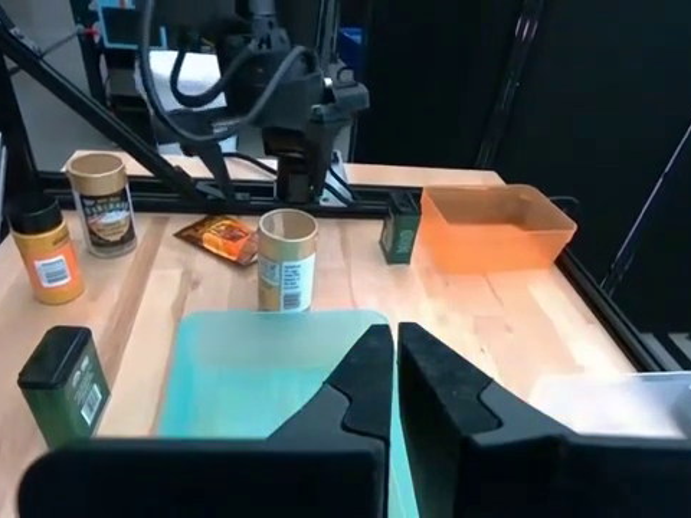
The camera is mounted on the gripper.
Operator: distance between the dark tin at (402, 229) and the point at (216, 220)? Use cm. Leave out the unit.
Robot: 25.3
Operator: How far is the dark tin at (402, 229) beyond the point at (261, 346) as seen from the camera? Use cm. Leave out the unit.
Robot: 15.0
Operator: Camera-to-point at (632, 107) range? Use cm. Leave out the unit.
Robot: 125.1
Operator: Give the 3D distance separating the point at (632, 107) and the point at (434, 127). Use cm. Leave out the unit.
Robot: 53.4
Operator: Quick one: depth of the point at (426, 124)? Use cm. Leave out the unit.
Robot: 141.5
